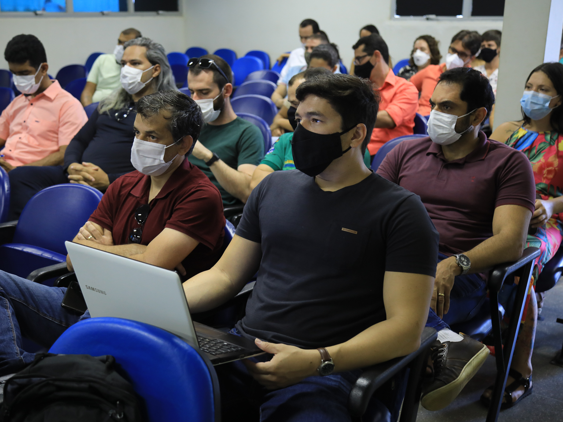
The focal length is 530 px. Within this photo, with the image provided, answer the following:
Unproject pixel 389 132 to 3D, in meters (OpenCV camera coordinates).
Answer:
(0.72, -0.53, 3.57)

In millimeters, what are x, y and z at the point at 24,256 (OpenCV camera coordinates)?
(-1039, 183, 2119)

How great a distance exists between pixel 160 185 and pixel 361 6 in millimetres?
6830

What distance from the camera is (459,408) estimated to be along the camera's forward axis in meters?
2.10

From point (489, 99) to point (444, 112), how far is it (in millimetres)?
190

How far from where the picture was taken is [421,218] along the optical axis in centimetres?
129

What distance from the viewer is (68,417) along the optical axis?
97 cm

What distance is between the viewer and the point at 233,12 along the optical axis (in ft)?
30.1

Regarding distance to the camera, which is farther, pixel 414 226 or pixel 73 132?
pixel 73 132

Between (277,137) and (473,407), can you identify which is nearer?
(473,407)

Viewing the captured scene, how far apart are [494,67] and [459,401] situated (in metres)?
3.70

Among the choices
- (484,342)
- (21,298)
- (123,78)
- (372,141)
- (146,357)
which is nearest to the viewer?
(146,357)

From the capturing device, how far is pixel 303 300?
53.9 inches

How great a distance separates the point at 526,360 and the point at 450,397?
0.96m

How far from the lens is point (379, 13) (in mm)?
7760

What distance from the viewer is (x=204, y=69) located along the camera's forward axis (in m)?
2.77

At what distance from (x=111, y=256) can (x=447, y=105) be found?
4.90 feet

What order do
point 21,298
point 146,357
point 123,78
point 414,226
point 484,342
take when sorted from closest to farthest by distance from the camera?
point 146,357
point 414,226
point 21,298
point 484,342
point 123,78

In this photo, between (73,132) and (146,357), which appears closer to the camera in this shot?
(146,357)

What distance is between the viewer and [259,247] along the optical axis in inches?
61.7

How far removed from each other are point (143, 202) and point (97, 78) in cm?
395

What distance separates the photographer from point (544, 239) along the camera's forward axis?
2.24m

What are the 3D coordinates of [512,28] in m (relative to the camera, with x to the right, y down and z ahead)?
(1.29, -1.02, 3.02)
